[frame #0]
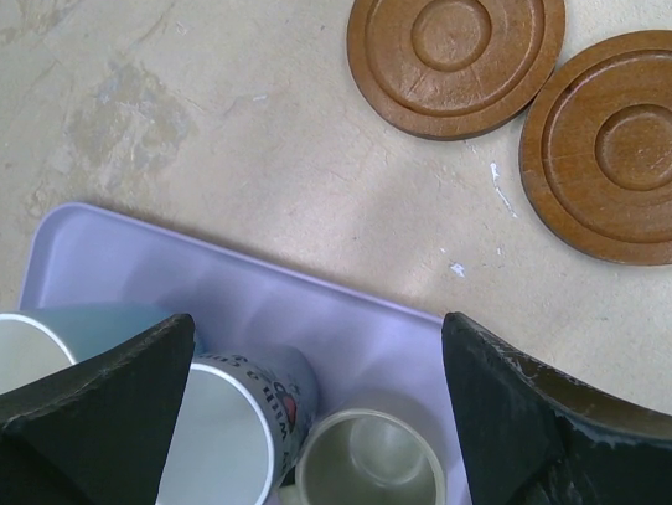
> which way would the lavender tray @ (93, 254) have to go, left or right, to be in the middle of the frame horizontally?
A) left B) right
B) right
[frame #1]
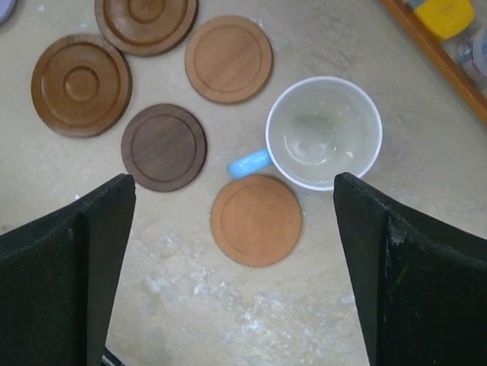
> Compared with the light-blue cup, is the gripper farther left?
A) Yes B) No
A) Yes
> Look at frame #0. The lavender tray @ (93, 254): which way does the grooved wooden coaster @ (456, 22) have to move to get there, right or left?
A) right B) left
B) left
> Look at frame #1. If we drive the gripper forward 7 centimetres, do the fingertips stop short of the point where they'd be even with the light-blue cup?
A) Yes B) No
A) Yes
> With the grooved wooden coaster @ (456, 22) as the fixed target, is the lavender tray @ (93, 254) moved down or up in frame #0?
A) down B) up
B) up
